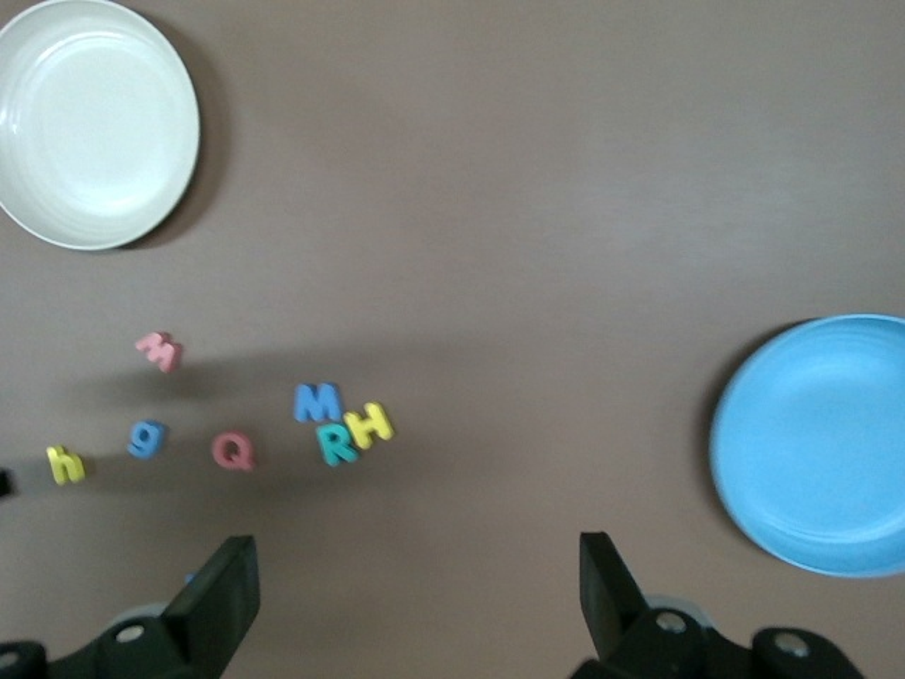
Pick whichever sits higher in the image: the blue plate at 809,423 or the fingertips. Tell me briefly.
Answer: In the image, the blue plate at 809,423 appears higher than the fingertips.
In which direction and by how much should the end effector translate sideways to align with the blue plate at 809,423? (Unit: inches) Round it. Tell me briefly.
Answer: Probably 11 inches right.
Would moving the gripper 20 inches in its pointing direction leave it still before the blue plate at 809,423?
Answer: No
